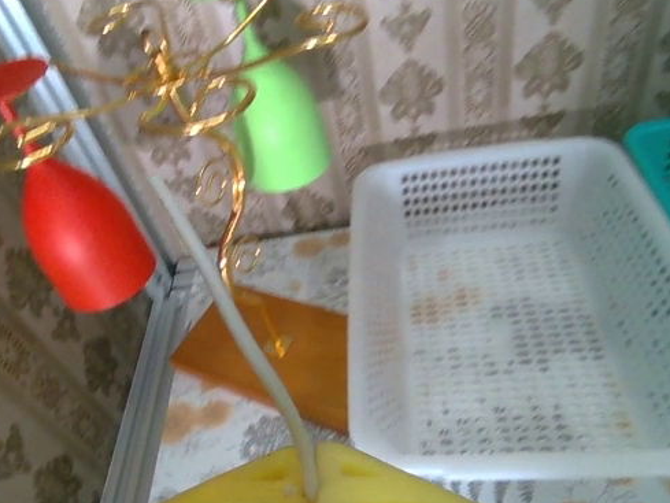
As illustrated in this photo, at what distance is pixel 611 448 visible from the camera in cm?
43.2

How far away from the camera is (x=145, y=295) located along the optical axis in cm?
69.5

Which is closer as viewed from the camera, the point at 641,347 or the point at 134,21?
the point at 641,347

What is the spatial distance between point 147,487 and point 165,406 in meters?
0.089

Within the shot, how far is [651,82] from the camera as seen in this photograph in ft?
1.938

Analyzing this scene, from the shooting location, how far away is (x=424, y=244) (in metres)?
0.624

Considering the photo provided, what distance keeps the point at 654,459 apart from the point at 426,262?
321mm

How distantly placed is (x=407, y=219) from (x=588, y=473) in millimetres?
345

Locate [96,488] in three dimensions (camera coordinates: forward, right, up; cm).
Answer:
(51.8, -24.4, -24.2)

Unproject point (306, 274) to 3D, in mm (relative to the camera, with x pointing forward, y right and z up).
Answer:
(636, -35, -28)

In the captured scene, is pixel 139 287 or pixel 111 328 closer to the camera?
pixel 139 287

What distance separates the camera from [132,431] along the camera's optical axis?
54.1 cm

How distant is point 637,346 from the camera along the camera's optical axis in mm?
466

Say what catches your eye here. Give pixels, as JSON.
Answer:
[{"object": "gold wire stand", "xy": [185, 91]}, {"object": "pale cable", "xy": [222, 296]}]

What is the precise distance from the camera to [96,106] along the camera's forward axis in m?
0.573

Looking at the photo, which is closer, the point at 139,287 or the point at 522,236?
the point at 139,287

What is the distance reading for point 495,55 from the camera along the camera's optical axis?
0.563 metres

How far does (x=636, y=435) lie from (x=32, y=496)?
505 mm
